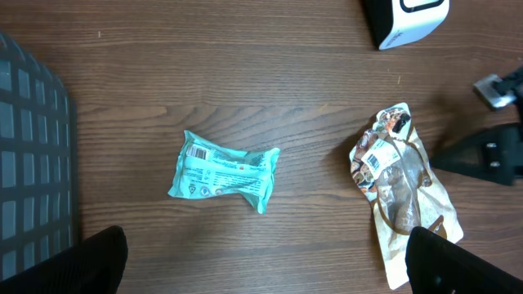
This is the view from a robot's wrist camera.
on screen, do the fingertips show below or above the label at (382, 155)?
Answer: Below
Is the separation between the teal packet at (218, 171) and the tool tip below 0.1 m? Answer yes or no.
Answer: No
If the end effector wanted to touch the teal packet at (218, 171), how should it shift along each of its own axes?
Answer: 0.054 m to the left, 0.097 m down, 0.210 m forward
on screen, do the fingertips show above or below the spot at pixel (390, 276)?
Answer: Above
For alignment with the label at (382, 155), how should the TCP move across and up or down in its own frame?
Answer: 0.163 m to the right, 0.096 m down
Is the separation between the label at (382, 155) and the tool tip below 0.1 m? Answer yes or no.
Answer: No
